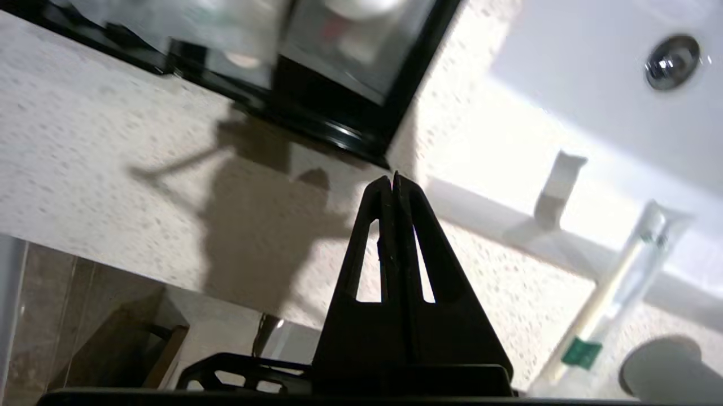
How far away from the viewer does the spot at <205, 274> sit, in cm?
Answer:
Estimated at 28.4 cm.
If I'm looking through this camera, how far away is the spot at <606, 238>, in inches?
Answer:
About 17.8 in.
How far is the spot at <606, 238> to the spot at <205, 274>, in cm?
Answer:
Around 45.8 cm, point to point.
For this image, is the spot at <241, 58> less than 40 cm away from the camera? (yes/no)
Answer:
yes
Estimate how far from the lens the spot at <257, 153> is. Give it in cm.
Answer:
Roughly 25.3 cm from the viewpoint.
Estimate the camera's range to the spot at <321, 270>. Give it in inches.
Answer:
Its depth is about 11.4 in.
